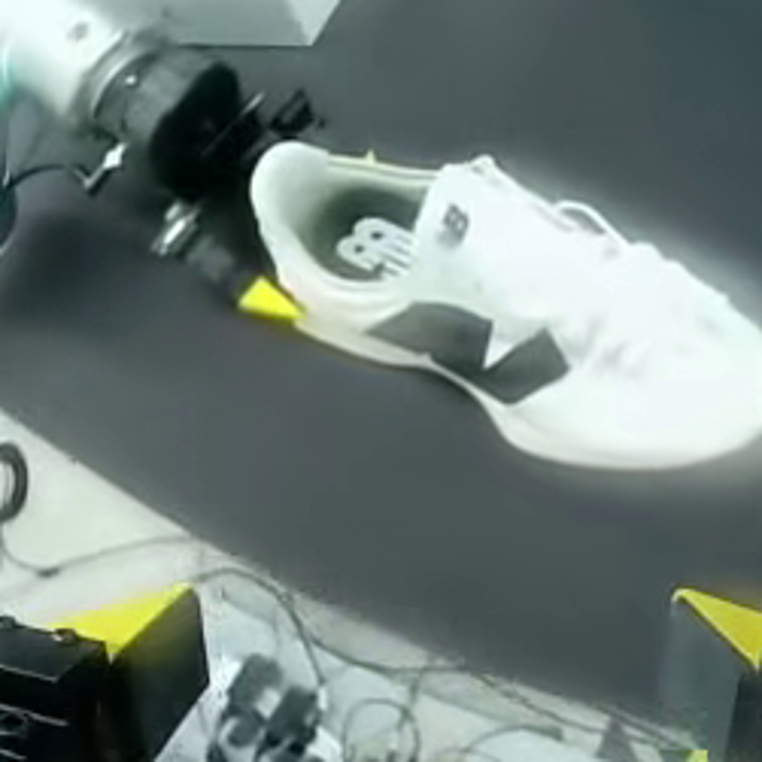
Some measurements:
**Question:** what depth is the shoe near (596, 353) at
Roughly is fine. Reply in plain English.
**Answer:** Roughly 286 mm.

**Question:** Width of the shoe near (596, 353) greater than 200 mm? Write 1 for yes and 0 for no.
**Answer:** 0

